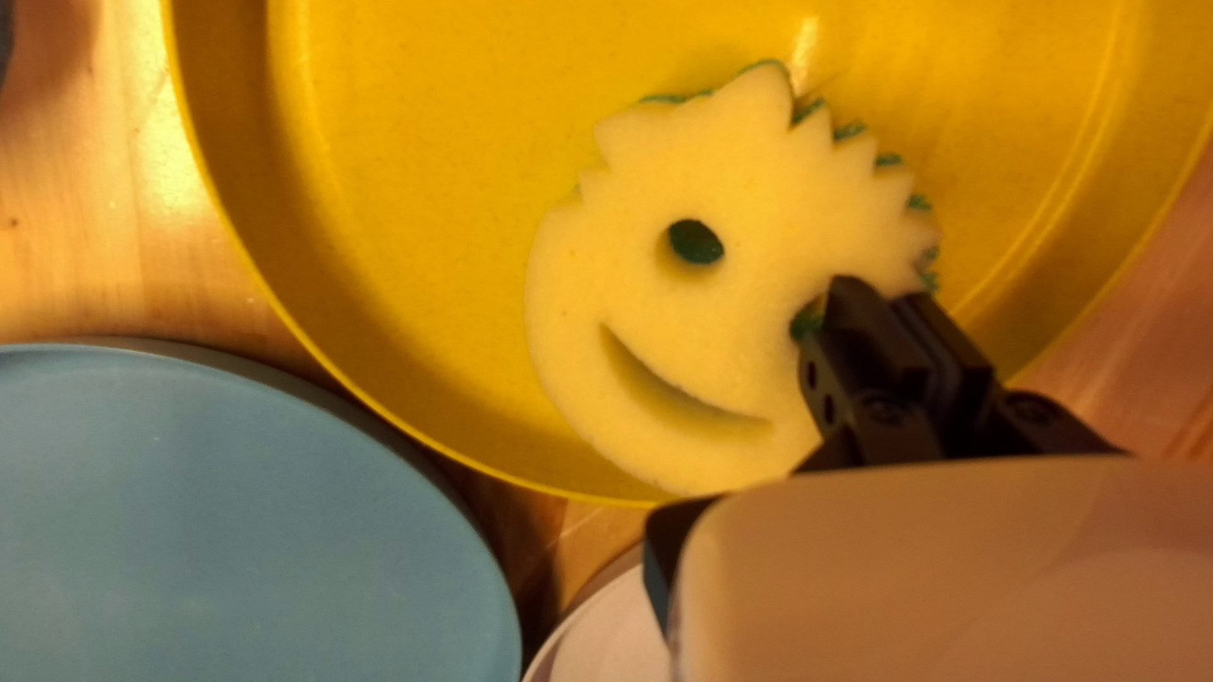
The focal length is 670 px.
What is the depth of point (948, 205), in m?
0.197
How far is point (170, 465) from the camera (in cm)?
22.8
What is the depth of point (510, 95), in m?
0.179
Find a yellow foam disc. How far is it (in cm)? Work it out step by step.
Position in the image: (683, 303)
Opposite edges: (597, 451), (823, 107)
Apparent size = √((823 − 597)² + (451 − 107)²) = 412 px
True size ≈ 9.5 cm
Depth = focal length × true size ÷ apparent size = 670 × 9.5 ÷ 412 = 15.4 cm
